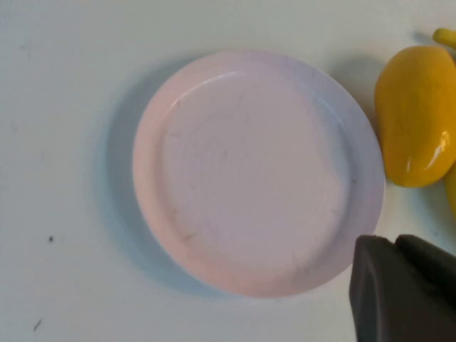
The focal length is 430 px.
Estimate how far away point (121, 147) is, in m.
0.317
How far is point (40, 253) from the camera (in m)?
0.284
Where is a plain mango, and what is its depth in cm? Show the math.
Pixel: (417, 114)
Edge pixels: (415, 46), (415, 187)
Apparent size = 187 - 46 = 141 px
Actual size ~ 10.6 cm
Depth = focal length * actual size / apparent size = 430 * 10.6 / 141 = 32.3 cm
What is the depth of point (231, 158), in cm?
32.5
